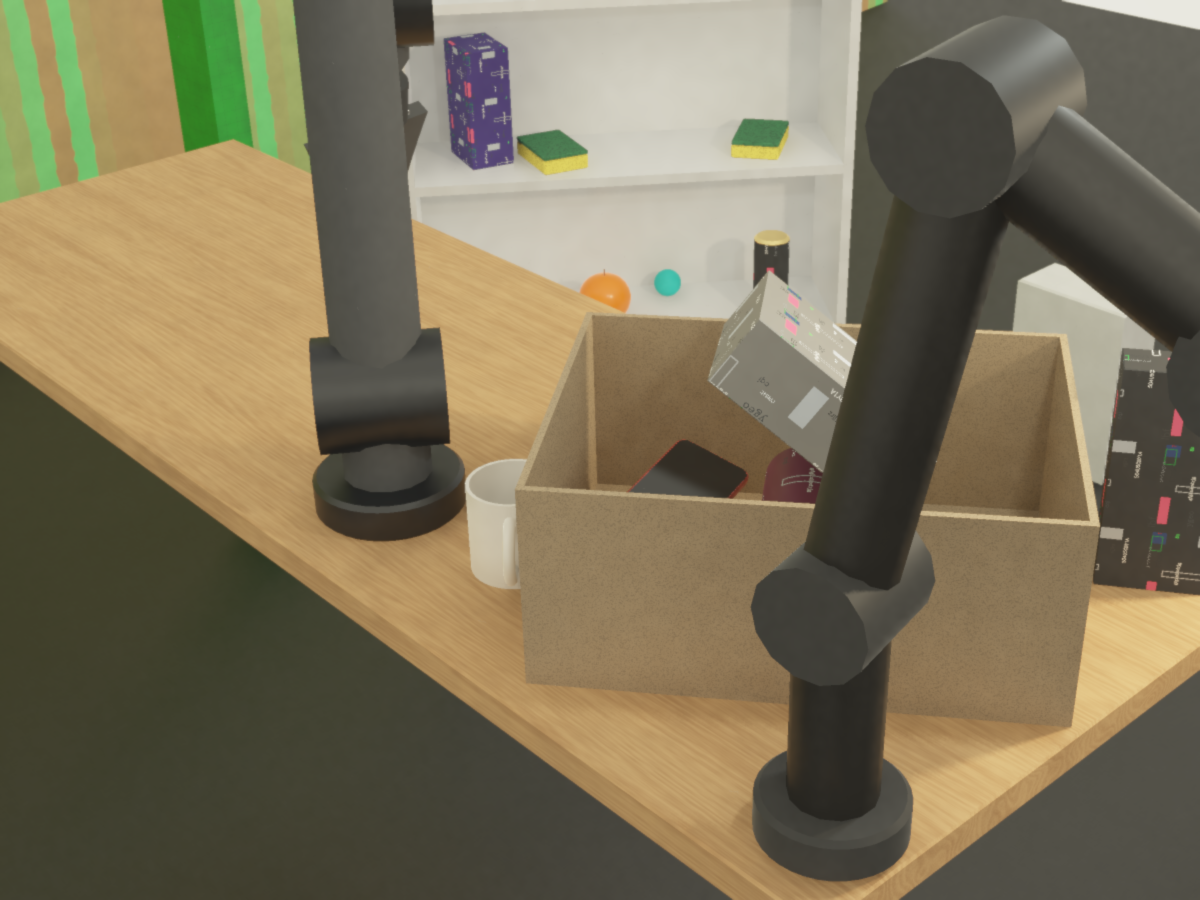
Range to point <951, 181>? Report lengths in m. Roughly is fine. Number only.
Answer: 0.8
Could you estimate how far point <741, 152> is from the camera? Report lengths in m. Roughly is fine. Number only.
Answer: 2.5
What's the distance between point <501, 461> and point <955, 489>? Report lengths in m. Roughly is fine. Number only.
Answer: 0.4
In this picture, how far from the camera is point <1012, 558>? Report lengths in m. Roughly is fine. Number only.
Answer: 1.2
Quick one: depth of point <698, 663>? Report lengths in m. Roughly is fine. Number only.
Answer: 1.2
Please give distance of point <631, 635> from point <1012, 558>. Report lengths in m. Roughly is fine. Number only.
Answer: 0.3
